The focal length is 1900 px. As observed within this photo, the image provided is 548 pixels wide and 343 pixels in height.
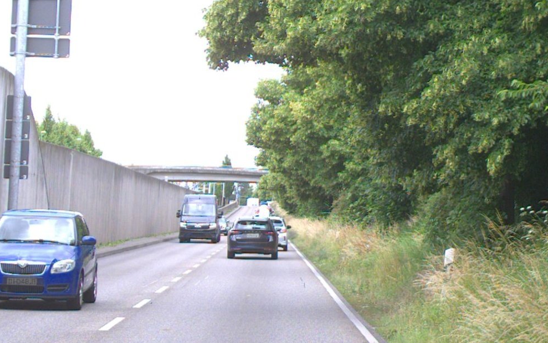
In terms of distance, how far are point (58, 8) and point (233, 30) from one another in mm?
16709

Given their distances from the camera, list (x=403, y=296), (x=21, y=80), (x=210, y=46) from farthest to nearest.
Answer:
(x=21, y=80) > (x=403, y=296) > (x=210, y=46)

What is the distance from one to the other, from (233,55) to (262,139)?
1602 inches

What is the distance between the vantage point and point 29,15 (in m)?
46.7

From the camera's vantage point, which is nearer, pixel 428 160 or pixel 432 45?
pixel 432 45

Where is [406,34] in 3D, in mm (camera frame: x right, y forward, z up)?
(1998, 28689, 2055)

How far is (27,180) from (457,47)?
16.9m

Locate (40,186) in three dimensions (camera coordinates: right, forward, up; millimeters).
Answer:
(-5716, 46395, -365)

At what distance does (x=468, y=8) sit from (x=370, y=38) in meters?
2.04

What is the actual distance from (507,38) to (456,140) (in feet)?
5.61

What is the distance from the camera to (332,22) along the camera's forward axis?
2933cm

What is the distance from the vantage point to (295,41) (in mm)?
29835

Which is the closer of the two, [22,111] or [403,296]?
[403,296]

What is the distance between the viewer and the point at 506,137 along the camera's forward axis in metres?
27.6

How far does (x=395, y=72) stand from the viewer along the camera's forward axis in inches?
1270

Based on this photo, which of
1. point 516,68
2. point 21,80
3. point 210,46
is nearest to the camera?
point 516,68

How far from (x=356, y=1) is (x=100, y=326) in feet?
20.8

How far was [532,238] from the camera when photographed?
2861 centimetres

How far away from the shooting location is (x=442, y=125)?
2773 centimetres

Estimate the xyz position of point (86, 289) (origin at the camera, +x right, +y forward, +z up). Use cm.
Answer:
(-286, 2890, -179)

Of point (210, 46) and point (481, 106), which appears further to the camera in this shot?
point (210, 46)

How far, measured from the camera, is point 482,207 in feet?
101

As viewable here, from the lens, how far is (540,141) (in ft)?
109
